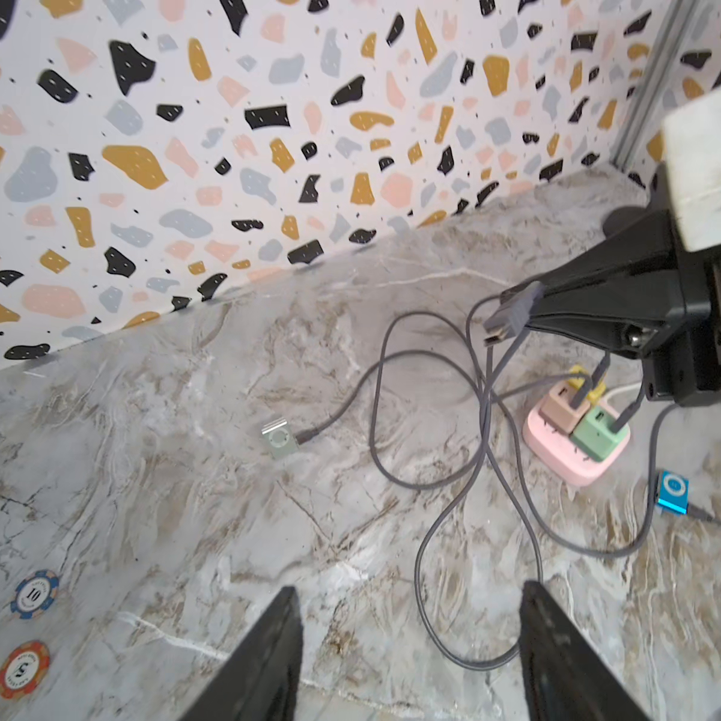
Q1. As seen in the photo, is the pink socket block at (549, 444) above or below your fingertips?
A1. The pink socket block at (549, 444) appears above the fingertips in the photo.

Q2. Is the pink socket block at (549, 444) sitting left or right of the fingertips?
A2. It's right for the pink socket block at (549, 444).

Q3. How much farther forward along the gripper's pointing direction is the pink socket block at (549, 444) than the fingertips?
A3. Roughly 30.7 centimetres.

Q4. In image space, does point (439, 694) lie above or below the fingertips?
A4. In the photo, point (439, 694) is below the fingertips.

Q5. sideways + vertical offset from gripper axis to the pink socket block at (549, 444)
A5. It's 15.7 centimetres right and 18.0 centimetres down in the gripper's frame.

